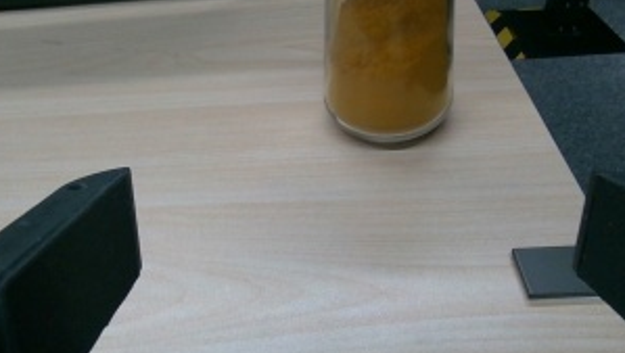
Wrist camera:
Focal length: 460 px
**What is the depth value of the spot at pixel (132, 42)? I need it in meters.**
0.314 meters

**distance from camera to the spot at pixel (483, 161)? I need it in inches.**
7.7 inches

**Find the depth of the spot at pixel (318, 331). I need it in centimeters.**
14.7 centimeters

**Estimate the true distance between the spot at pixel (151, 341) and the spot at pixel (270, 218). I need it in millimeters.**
61 millimeters

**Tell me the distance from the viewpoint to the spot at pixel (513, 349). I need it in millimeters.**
136 millimeters

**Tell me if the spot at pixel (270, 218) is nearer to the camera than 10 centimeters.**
no

